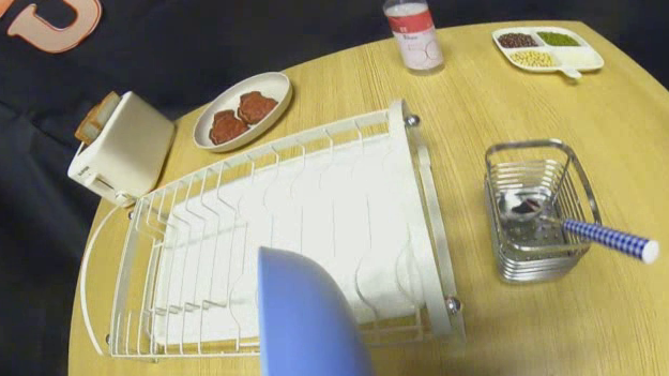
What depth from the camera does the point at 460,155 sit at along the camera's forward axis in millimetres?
374

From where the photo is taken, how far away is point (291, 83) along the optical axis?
0.56 meters

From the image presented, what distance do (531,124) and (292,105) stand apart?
1.163 ft

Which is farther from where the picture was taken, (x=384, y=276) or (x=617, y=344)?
(x=384, y=276)

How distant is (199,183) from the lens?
53.3 centimetres

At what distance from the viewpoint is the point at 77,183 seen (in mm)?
845

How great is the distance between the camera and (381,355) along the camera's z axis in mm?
272

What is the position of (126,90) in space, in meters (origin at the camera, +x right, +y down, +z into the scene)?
(-0.514, -0.323, 0.743)

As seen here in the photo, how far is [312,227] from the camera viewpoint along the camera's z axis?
38.4 cm

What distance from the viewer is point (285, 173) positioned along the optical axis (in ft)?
1.48

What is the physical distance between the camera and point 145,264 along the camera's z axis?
479 millimetres

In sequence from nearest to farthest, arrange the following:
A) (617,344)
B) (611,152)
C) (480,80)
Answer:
(617,344)
(611,152)
(480,80)

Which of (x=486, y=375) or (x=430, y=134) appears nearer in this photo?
(x=486, y=375)

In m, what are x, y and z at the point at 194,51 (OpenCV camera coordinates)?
(-0.298, -0.359, 0.664)

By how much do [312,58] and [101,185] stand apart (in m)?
0.48

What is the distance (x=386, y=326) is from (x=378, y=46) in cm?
52.8

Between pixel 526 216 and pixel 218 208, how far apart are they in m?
0.38

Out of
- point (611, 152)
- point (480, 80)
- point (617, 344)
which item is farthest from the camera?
point (480, 80)

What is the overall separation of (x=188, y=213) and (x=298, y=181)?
0.18 m

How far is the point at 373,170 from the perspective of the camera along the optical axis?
15.64 inches

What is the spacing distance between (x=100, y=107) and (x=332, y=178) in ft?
1.52

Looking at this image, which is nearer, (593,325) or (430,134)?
(593,325)

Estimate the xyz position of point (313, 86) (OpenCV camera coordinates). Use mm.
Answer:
(-38, -200, 572)
